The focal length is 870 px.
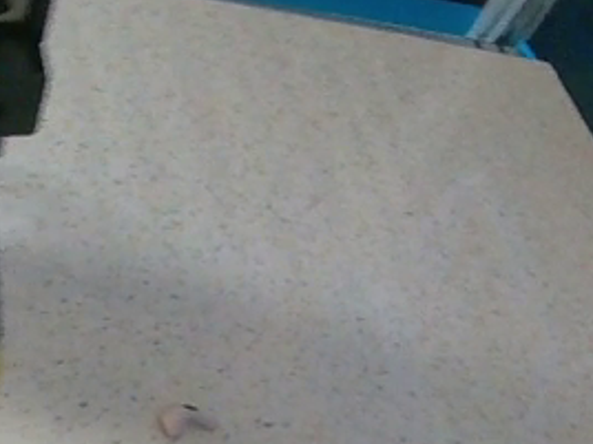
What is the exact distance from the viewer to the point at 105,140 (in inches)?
22.65

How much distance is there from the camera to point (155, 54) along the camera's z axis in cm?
65.9

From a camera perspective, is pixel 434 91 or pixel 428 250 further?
pixel 434 91

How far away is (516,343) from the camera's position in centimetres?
61.3

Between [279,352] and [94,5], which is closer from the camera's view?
[279,352]

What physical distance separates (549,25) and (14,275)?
64.1cm

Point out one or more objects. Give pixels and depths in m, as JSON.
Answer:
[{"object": "tiny pale pink earbud", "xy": [182, 420], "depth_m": 0.449}]

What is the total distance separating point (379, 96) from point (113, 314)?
0.347m

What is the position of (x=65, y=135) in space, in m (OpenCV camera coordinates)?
(-0.152, -0.057, 0.564)

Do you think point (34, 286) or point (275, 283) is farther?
point (275, 283)

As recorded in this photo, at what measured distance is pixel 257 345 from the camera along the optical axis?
0.514m

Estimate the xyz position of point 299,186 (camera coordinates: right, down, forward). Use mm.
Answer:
(1, -24, 626)

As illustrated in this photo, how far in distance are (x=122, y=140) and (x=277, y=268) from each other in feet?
0.446

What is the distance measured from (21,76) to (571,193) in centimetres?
67.2

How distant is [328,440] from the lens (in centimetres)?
49.1

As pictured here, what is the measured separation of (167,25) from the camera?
0.687 meters

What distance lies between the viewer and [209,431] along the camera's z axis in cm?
46.1

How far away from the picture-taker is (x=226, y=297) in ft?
1.737
